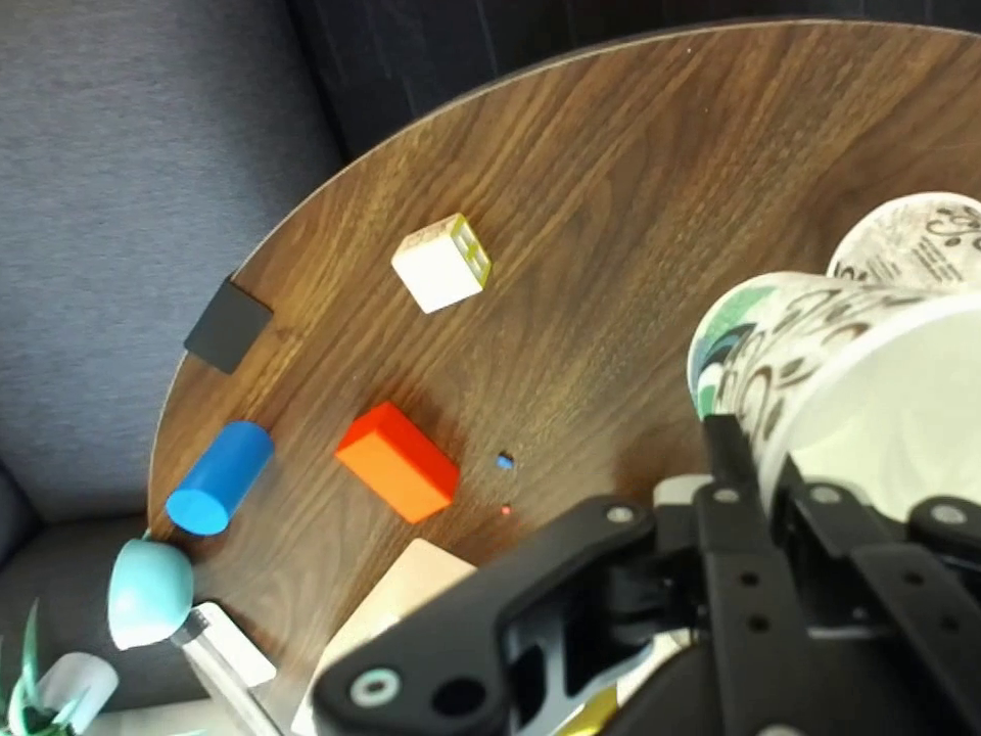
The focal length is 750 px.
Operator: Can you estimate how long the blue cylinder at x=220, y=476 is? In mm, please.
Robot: I'd put the blue cylinder at x=220, y=476 at 65 millimetres.
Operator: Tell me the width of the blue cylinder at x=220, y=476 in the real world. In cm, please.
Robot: 3.0 centimetres, roughly.
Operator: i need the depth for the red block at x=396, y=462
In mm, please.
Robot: It's 389 millimetres away.
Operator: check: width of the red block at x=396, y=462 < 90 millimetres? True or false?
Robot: True
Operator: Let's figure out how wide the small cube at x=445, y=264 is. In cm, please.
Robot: 3.9 centimetres
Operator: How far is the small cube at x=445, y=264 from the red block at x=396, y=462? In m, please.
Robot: roughly 0.117 metres
